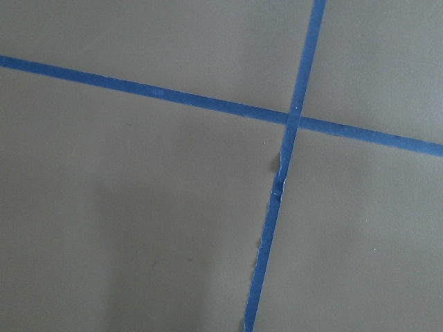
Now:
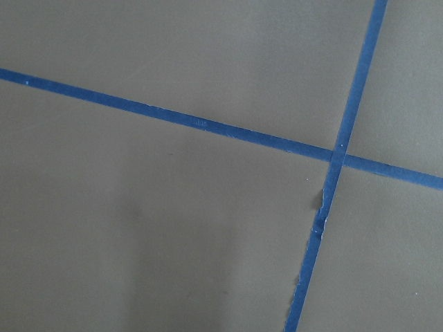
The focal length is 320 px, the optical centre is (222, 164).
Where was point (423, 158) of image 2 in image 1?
[375, 117]
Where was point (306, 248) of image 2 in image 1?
[266, 211]
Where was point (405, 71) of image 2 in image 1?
[354, 32]
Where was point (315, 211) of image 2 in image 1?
[273, 174]
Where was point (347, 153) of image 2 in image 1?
[301, 115]
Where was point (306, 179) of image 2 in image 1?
[263, 143]
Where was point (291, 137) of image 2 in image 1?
[246, 102]
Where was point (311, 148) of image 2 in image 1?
[266, 112]
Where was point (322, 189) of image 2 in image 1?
[280, 151]
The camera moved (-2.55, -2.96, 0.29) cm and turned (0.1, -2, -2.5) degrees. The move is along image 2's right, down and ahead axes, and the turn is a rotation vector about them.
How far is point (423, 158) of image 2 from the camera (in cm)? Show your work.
Same point in image 1: (375, 117)
Lens distortion: small
Corrected for the turn = (375, 117) rotated by (-0.1, 2, 2.5) degrees = (391, 124)
Disparity in y = 124 - 158 = -34 px
Pixels from centre = 124 - 164 = -40 px
Depth = (focal length * move down - pixels from centre * move ahead) / disparity = (320 * (-2.96) - (-40) * 0.29) / (-34) = (-947.2 - (-11.6)) / (-34) = -935.6 / (-34) = 27.5 cm
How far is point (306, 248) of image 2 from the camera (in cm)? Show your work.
Same point in image 1: (266, 211)
Lens distortion: small
Corrected for the turn = (266, 211) rotated by (-0.1, 2, 2.5) degrees = (275, 214)
Disparity in y = 214 - 248 = -34 px
Pixels from centre = 214 - 164 = 50 px
Depth = (focal length * move down - pixels from centre * move ahead) / disparity = (320 * (-2.96) - 50 * 0.29) / (-34) = (-947.2 - 14.5) / (-34) = -961.7 / (-34) = 28.3 cm
